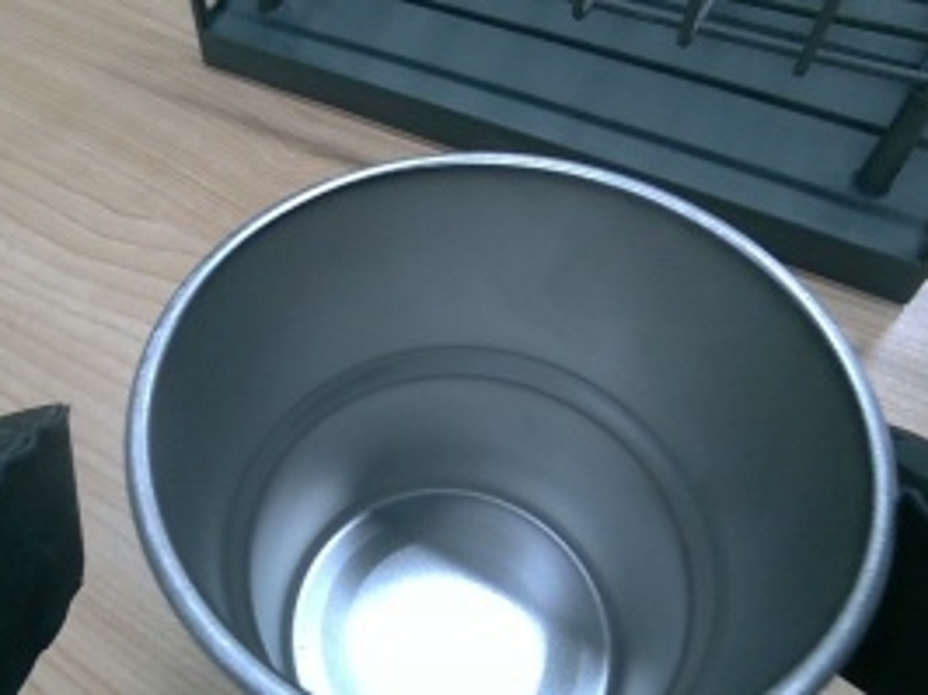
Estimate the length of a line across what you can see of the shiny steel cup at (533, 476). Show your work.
Physical size: about 7.1 cm
Opposite edges: (130, 476), (891, 476)
Apparent size = 891 - 130 = 761 px
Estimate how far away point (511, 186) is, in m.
0.105
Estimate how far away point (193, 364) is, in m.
0.094
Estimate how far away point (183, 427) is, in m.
0.092
